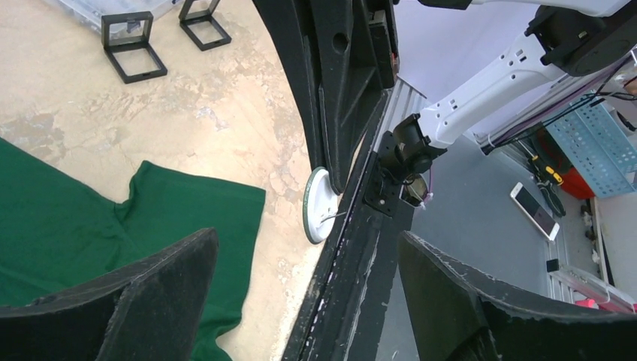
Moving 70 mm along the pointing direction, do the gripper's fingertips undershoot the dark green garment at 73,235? Yep.
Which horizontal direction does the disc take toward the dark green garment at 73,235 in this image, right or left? Left.
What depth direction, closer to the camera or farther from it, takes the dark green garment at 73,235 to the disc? Closer.
